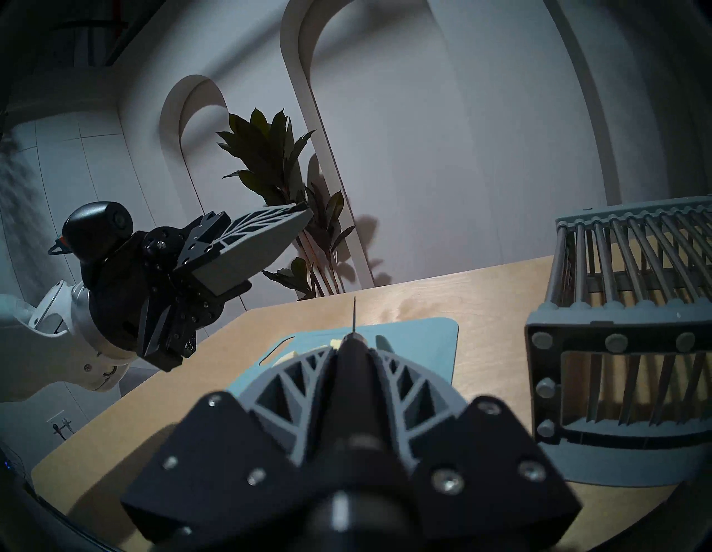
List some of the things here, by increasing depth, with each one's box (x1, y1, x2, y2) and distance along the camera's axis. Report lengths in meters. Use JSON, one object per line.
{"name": "light blue cutting board", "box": [227, 317, 459, 397], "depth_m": 0.292}
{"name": "green leafy plant", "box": [217, 109, 354, 298], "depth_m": 1.311}

